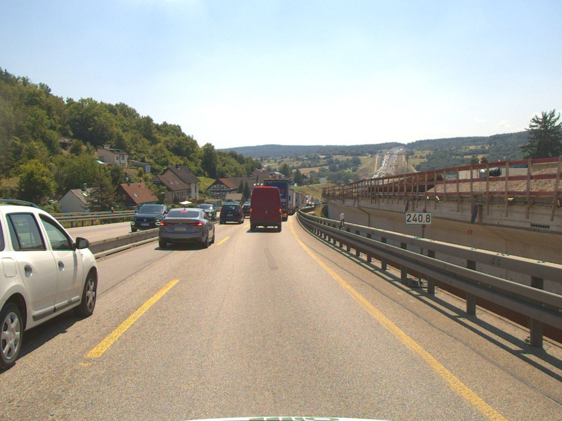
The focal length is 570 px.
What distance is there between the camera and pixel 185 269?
45.4 feet

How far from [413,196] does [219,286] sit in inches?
969

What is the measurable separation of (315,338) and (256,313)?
5.83 feet

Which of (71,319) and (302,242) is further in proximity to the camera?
(302,242)

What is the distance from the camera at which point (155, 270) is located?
536 inches

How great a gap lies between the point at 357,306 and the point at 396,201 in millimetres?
30191

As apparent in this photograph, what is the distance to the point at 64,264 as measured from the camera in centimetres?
668

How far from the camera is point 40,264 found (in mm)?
5987

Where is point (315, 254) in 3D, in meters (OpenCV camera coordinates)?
(1.13, 1.37, 18.66)

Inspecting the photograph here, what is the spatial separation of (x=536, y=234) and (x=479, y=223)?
436 cm

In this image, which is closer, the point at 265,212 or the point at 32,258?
the point at 32,258

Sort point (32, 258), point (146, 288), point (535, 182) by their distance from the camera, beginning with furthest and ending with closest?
point (535, 182) → point (146, 288) → point (32, 258)

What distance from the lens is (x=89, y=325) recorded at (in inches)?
287

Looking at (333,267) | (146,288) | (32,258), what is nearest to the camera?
(32,258)

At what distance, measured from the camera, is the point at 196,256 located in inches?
686

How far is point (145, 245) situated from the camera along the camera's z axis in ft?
73.1

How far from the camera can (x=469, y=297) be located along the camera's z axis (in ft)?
28.2

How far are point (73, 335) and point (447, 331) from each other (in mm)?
4602

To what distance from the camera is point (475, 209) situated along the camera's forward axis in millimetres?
23921

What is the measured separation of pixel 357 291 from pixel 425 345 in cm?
407

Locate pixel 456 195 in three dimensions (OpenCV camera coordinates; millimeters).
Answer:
(8107, -648, 26478)

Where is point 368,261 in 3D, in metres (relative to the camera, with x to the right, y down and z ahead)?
(2.49, 1.40, 16.31)

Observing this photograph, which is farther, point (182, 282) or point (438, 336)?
point (182, 282)
